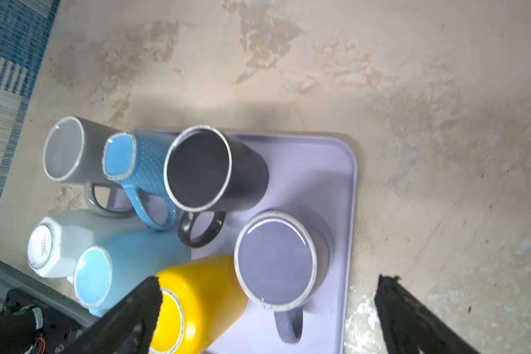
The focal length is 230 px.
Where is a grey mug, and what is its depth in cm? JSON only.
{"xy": [76, 139], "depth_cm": 26.5}
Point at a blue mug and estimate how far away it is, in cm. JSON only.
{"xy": [136, 151], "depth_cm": 24.0}
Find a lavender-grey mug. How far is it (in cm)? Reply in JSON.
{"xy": [280, 259], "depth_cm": 18.8}
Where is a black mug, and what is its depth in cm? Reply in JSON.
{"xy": [216, 173], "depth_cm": 21.2}
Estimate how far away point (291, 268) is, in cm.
18.5
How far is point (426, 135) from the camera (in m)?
0.243
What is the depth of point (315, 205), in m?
0.267
